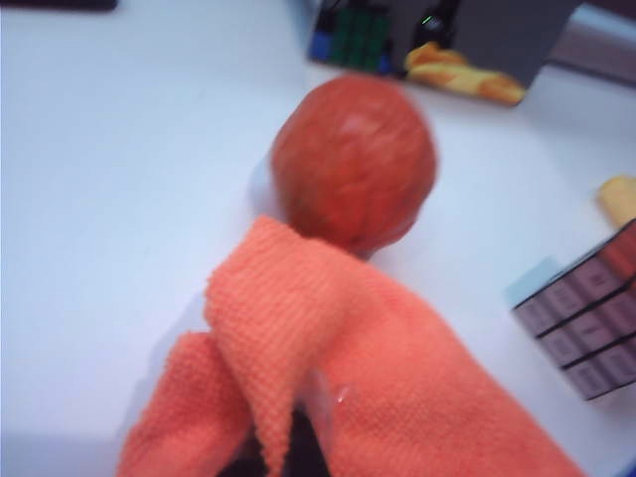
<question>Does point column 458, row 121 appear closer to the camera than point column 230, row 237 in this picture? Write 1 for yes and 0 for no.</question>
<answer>0</answer>
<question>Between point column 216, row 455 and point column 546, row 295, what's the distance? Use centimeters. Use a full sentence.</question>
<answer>The vector from point column 216, row 455 to point column 546, row 295 has a length of 18.8 cm.</answer>
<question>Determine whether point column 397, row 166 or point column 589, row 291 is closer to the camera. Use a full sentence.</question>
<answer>Of point column 397, row 166 and point column 589, row 291, nearest the camera position is point column 397, row 166.</answer>
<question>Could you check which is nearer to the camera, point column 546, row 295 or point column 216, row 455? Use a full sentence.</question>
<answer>Of point column 546, row 295 and point column 216, row 455, nearest the camera position is point column 216, row 455.</answer>
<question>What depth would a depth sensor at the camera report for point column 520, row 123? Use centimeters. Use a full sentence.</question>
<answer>Seen from the camera, point column 520, row 123 lies at a depth of 37.3 cm.</answer>
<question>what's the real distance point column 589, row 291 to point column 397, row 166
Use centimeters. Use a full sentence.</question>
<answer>A straight line from point column 589, row 291 to point column 397, row 166 would be 11.4 cm long.</answer>
